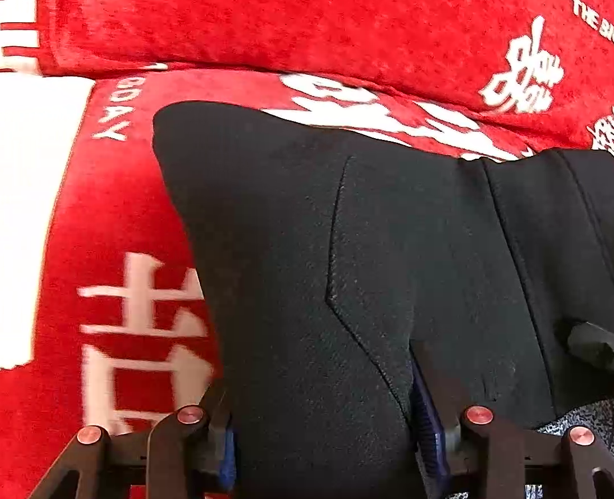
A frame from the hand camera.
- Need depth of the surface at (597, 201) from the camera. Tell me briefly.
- The surface at (597, 201) is at a depth of 14.5 centimeters.
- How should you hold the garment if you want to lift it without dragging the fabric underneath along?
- Pinch only the garment, then lift slowly.
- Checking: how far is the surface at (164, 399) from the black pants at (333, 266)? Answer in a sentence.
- The Euclidean distance from the surface at (164, 399) to the black pants at (333, 266) measures 14.4 centimeters.
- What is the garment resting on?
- The garment is resting on a red fabric with white characters.
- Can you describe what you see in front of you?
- A dark piece of clothing with visible seams, probably pants, is bunched up near my gripper. It lies on a bright red fabric printed with white Chinese characters and some English letters. Part of something white shows at the left edge.
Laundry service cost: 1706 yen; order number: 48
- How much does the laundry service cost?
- 1706 yen
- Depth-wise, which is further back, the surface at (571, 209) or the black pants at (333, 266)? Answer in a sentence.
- When the surface at (571, 209) and the black pants at (333, 266) are compared by camera distance, the farther is the surface at (571, 209).
